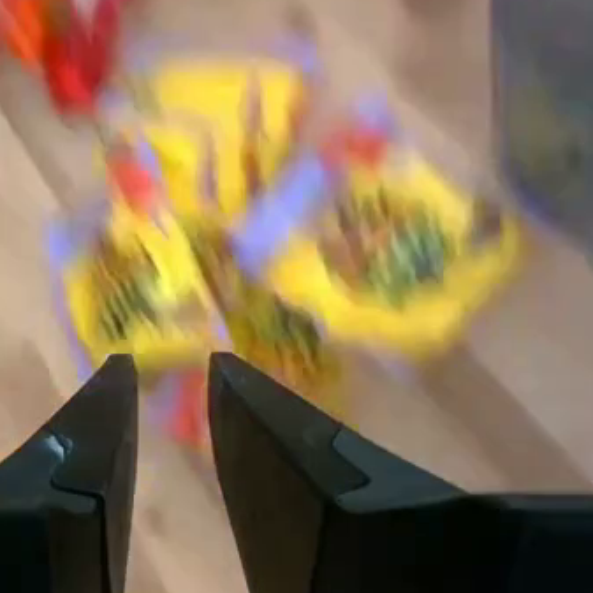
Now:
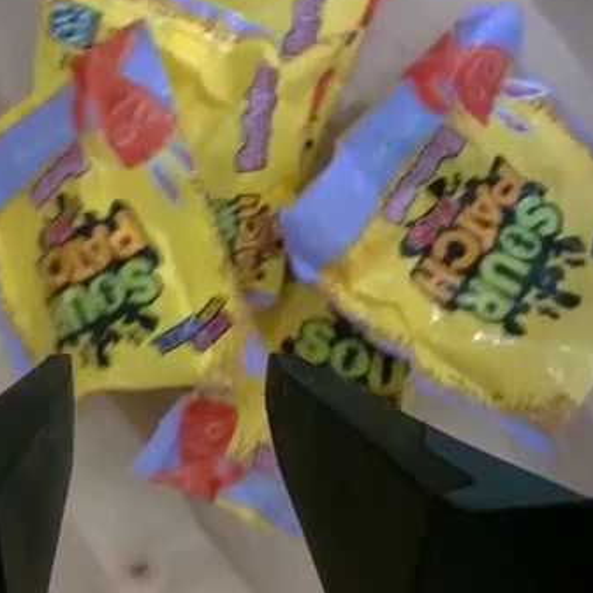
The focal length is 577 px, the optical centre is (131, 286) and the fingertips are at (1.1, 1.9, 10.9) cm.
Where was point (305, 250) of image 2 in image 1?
[249, 265]
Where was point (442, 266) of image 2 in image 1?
[347, 268]
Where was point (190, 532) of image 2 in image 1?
[190, 485]
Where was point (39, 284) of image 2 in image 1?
[90, 301]
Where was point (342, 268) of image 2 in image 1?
[276, 274]
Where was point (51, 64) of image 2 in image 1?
[97, 158]
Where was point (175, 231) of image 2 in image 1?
[168, 258]
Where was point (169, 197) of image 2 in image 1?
[164, 236]
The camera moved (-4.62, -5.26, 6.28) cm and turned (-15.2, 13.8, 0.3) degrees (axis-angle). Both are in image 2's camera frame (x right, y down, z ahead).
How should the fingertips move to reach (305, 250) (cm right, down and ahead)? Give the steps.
Match in image 1: (249, 265)
Lens distortion: small
Corrected for the turn = (249, 265) rotated by (15.2, -13.8, -0.3) degrees = (109, 107)
Shift in x = 109 - 305 = -196 px
Pixels from centre = 109 - 131 = -22 px
Depth = (focal length × move right - pixels from centre × move ahead) / shift = (577 × (-4.62) - (-22) × 6.28) / (-196) = (-2665.74 - (-138.16)) / (-196) = -2527.58 / (-196) = 12.9 cm
Right of the camera = (x - centre x) × depth / focal length = (305 - 131) × 12.9 / 577 = 3.9 cm
Down from the camera = (y - centre y) × depth / focal length = (250 - 286) × 12.9 / 577 = -0.8 cm
From the fingertips = (right, down, depth) - fingertips = (3.9, -0.8, 12.9) - (1.1, 1.9, 10.9) = (2.8, -2.7, 2.0) cm
Would closing now pinch that exact spot? no
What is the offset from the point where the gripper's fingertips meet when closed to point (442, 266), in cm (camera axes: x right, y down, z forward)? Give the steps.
Match in image 1: (347, 268)
Lens distortion: small
Corrected for the turn = (347, 268) rotated by (15.2, -13.8, -0.3) degrees = (204, 114)
Shift in x = 204 - 442 = -238 px
Pixels from centre = 204 - 131 = 73 px
Depth = (focal length × move right - pixels from centre × move ahead) / shift = (577 × (-4.62) - 73 × 6.28) / (-238) = (-2665.74 - 458.44) / (-238) = -3124.18 / (-238) = 13.1 cm
Right of the camera = (x - centre x) × depth / focal length = (442 - 131) × 13.1 / 577 = 7.1 cm
Down from the camera = (y - centre y) × depth / focal length = (266 - 286) × 13.1 / 577 = -0.5 cm
From the fingertips = (right, down, depth) - fingertips = (7.1, -0.5, 13.1) - (1.1, 1.9, 10.9) = (6.0, -2.4, 2.2) cm
Would closing now pinch that exact spot? no
